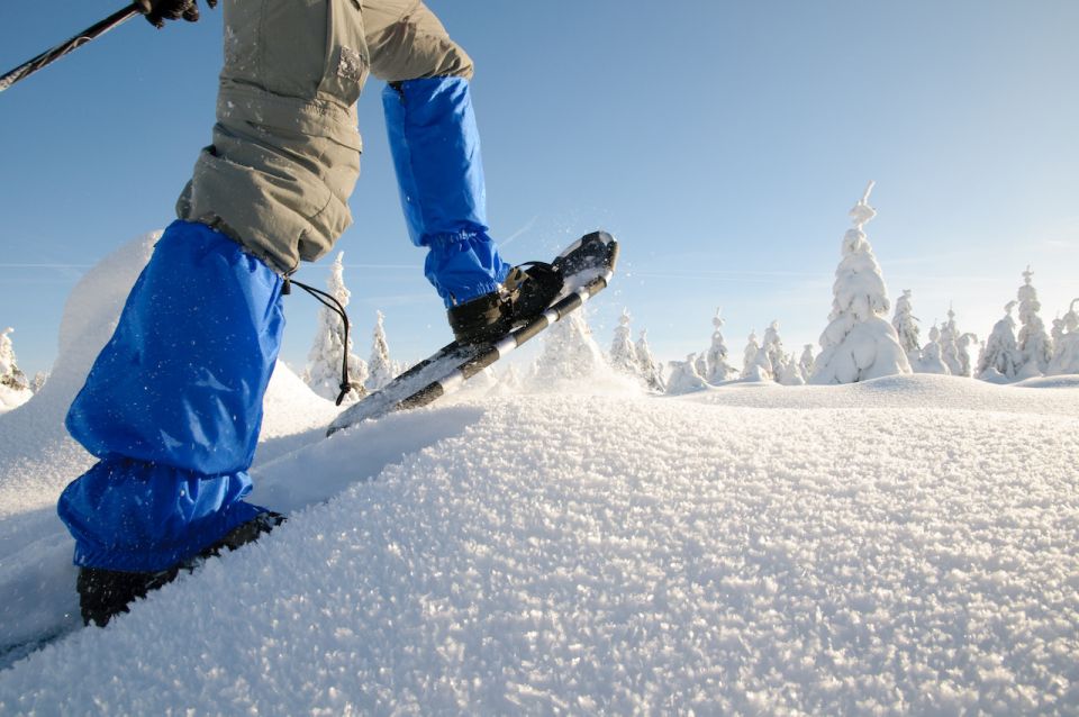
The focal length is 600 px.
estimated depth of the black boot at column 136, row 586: 0.729 metres
